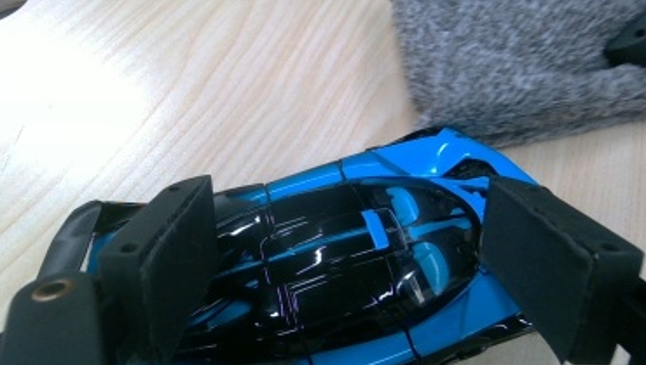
The range from the camera to the spot at x=16, y=91 is 180 mm.
In this image, the depth of the spot at x=187, y=337 is roughly 82 mm.
Looking through the camera, the spot at x=467, y=351 is about 96 mm away.
The range from the camera to the spot at x=192, y=154 is 156 mm.
Looking through the camera, the spot at x=348, y=74 is about 177 mm away.
